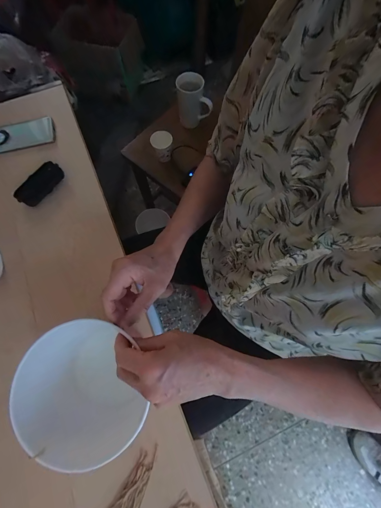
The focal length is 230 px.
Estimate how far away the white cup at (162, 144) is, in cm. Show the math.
Opposite edges: (161, 130), (161, 162)
True size ≈ 10.3 cm
Size in the image = 162 - 130 = 32 px
Distance = focal length · true size / size in the image = 230 · 10.3 / 32 = 74.0 cm
